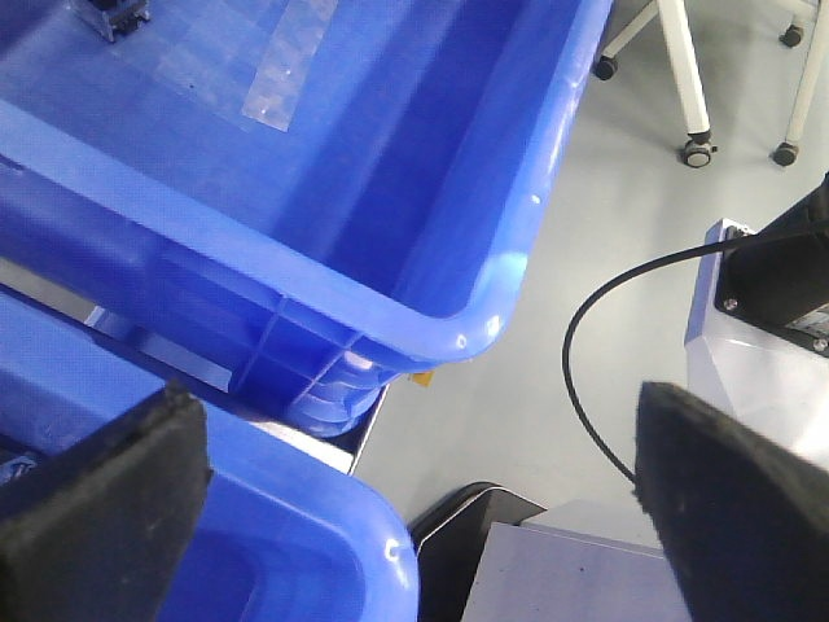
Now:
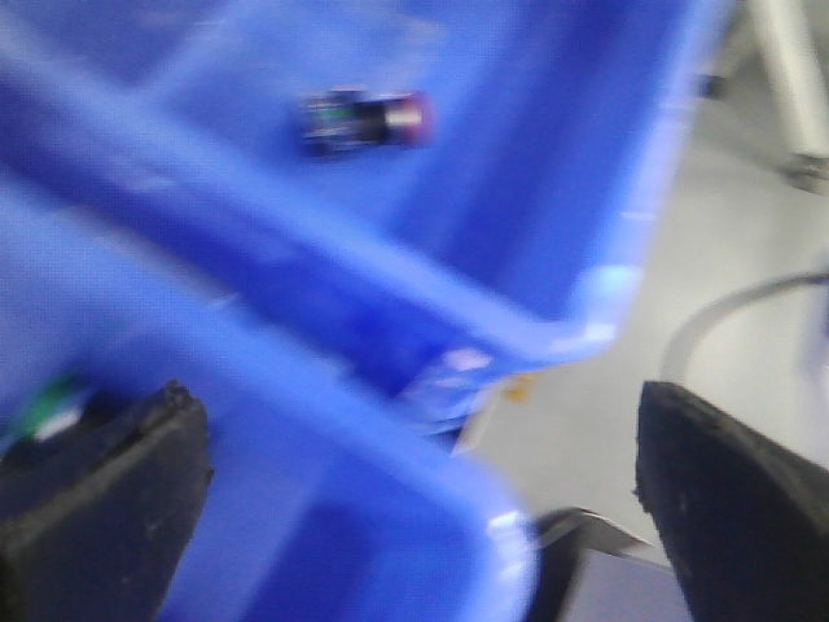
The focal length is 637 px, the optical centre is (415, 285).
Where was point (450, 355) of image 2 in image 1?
[345, 357]
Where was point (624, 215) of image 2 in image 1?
[524, 204]
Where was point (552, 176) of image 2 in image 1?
[454, 158]
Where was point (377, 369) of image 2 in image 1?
[268, 371]
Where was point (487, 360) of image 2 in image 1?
[385, 360]
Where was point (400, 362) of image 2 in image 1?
[293, 366]
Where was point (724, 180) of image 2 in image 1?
[620, 159]
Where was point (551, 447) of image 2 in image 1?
[460, 424]
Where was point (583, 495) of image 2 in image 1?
[487, 468]
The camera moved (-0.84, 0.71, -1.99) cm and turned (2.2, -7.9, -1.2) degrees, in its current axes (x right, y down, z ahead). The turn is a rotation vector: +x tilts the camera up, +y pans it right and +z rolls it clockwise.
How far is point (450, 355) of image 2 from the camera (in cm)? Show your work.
Same point in image 1: (345, 357)
Lens distortion: small
Corrected for the turn = (345, 357) rotated by (-2.2, 7.9, 1.2) degrees = (431, 381)
Parallax in y = 381 - 355 = 26 px
Pixels from centre = 381 - 285 = 96 px
Depth = (focal length * move down - pixels from centre * move ahead) / parallax = (637 * 0.71 - 96 * (-1.99)) / 26 = (452.27 - (-191.04)) / 26 = 643.31 / 26 = 24.7 cm
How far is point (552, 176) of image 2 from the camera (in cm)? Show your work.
Same point in image 1: (454, 158)
Lens distortion: small
Corrected for the turn = (454, 158) rotated by (-2.2, 7.9, 1.2) degrees = (545, 183)
Parallax in x = 545 - 552 = -7 px, too small to triangulate
Depth by eye ~ 45.3 cm
